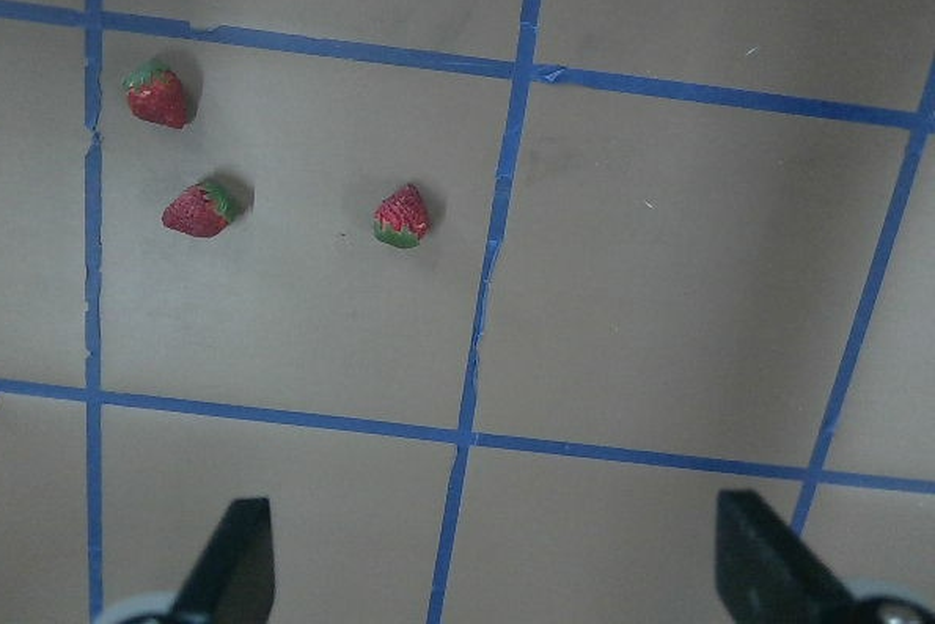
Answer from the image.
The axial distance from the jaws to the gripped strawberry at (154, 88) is 24 centimetres.
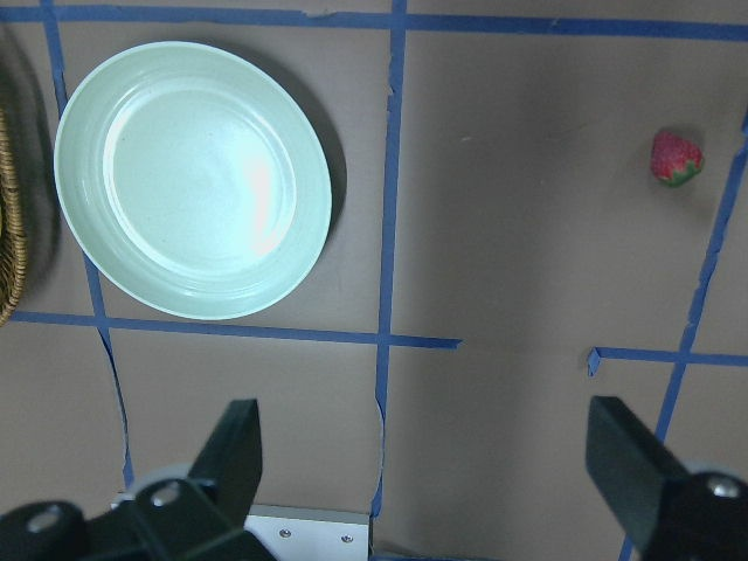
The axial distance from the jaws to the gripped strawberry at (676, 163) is 21 centimetres.
